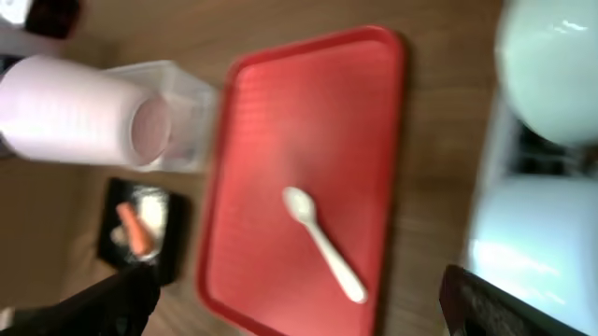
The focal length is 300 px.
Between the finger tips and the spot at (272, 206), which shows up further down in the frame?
the finger tips
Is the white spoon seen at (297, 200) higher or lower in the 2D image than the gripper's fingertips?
higher
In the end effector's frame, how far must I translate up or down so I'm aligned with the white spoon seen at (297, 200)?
down 132 mm
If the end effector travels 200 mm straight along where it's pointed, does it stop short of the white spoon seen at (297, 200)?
yes
